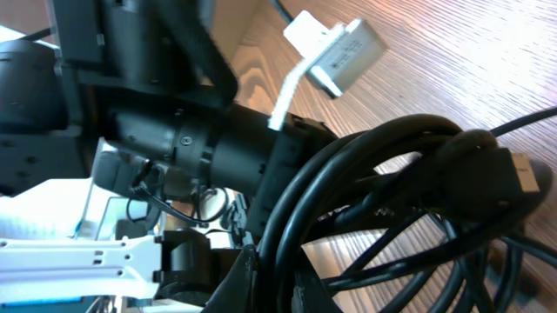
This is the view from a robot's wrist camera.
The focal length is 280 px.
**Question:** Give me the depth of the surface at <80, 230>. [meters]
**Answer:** 3.220 meters

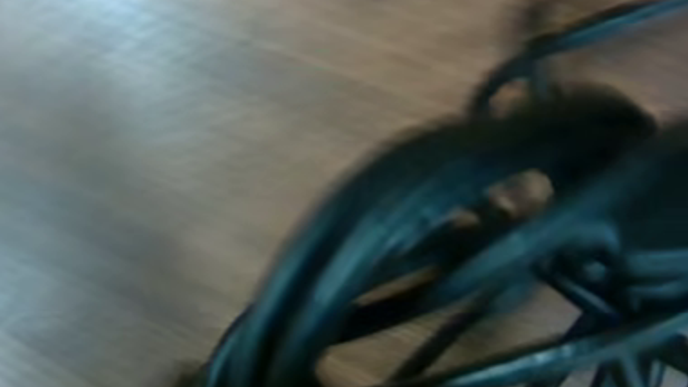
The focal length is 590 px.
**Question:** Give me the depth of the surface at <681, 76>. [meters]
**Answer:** 0.171 meters

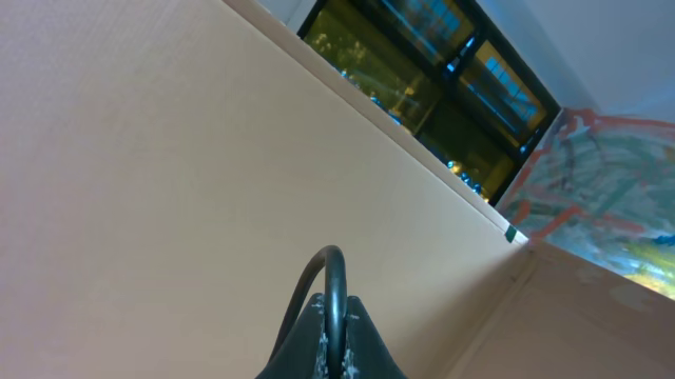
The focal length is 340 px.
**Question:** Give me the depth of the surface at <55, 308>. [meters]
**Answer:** 0.546 meters

